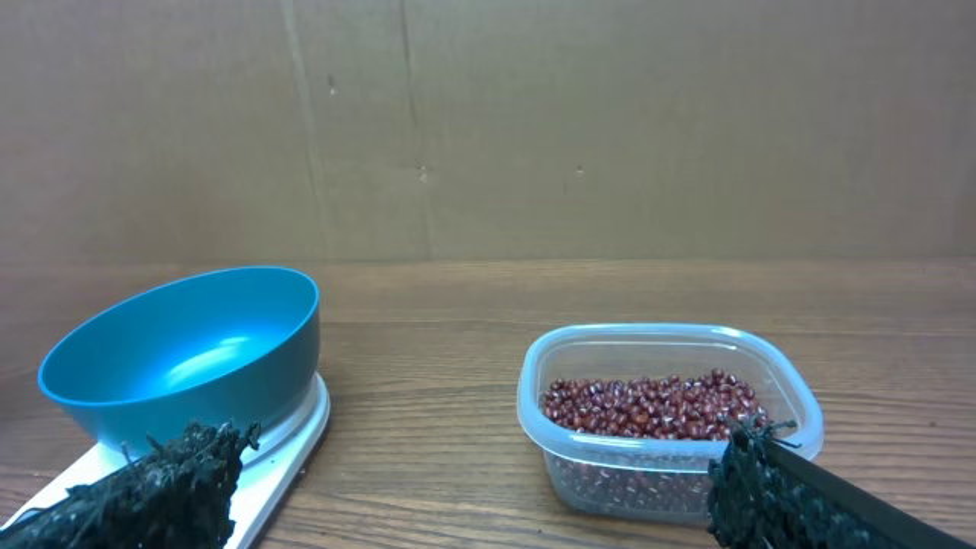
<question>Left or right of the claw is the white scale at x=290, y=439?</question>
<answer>left</answer>
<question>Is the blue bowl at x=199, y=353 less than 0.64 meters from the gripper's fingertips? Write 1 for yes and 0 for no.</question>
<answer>1</answer>
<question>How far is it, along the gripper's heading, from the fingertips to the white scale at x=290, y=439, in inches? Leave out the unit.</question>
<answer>7.3</answer>
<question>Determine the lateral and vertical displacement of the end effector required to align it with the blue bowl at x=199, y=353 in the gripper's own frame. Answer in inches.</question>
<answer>left by 9.1, down by 6.1</answer>
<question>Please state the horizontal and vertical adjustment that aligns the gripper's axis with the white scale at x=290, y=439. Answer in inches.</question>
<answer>left by 5.2, down by 6.8</answer>
